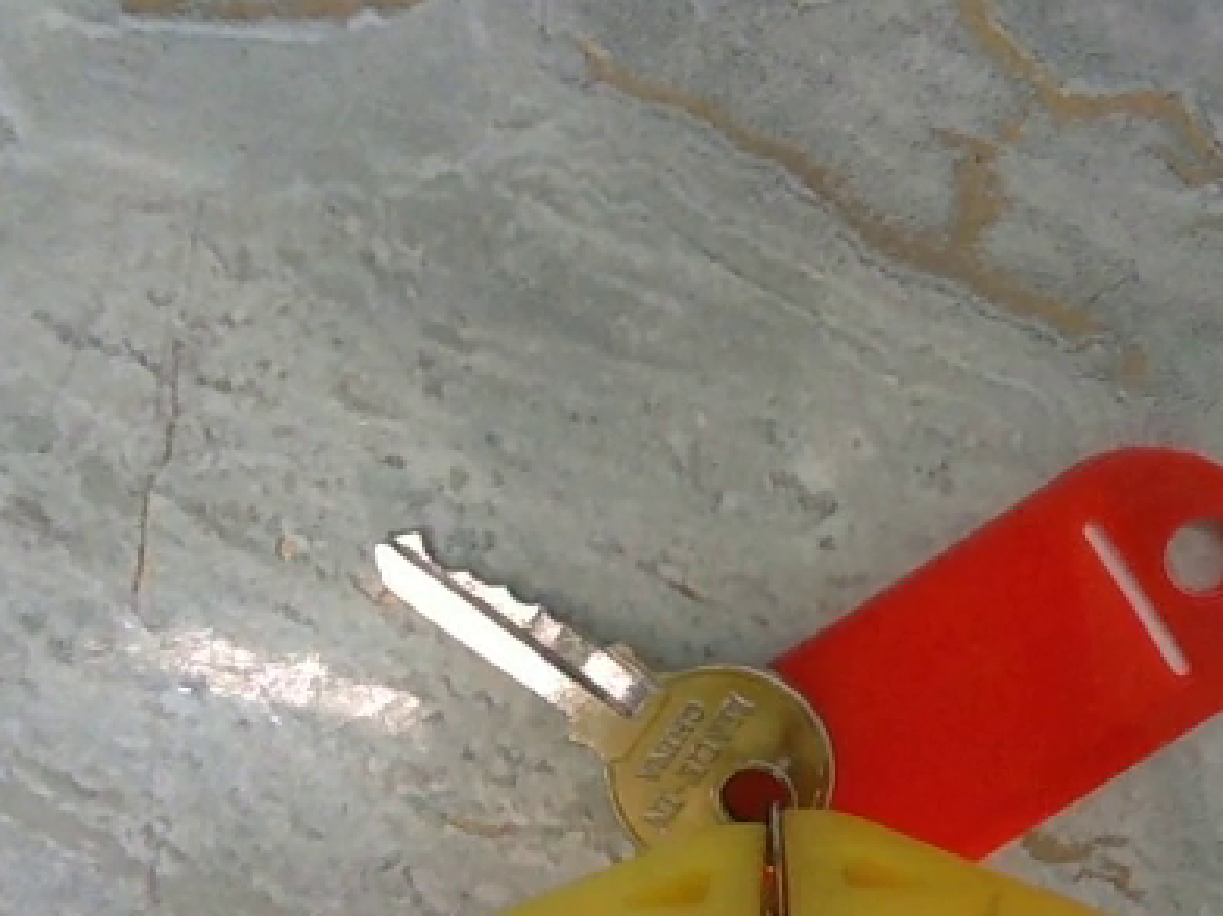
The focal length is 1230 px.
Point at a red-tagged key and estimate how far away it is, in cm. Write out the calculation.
Position in the image: (1068, 636)
Opposite edges: (973, 536), (1123, 767)
Span in pixels = sqrt((1123 - 973)^2 + (767 - 536)^2) = 275 px
Physical span ≈ 2.2 cm
Depth = focal length * physical span / span in pixels = 1230 * 2.2 / 275 = 9.8 cm
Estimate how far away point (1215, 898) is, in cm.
10.0
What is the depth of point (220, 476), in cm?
9.4
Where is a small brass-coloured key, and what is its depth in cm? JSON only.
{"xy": [686, 742], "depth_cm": 9.6}
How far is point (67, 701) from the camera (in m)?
0.097
